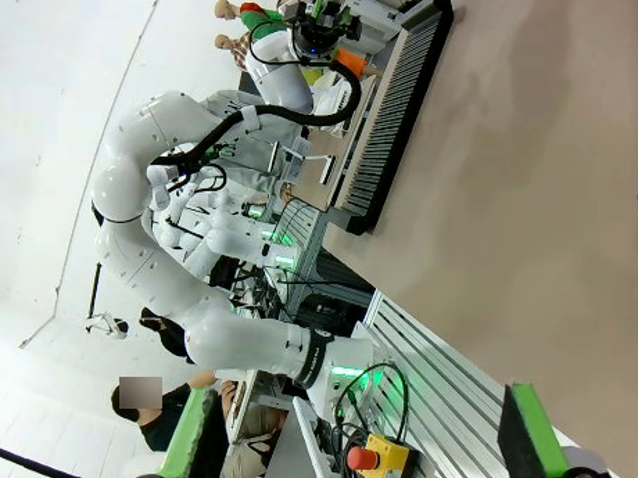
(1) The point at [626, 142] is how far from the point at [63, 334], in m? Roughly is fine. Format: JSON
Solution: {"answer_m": 5.48}
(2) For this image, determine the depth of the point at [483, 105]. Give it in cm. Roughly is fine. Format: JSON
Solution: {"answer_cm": 63}
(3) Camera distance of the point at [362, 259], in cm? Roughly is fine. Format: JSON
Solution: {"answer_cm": 89}
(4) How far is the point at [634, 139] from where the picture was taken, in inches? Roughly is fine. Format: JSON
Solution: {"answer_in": 14}
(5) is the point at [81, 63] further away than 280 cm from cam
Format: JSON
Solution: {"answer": true}
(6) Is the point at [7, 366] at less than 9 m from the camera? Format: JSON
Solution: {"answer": true}
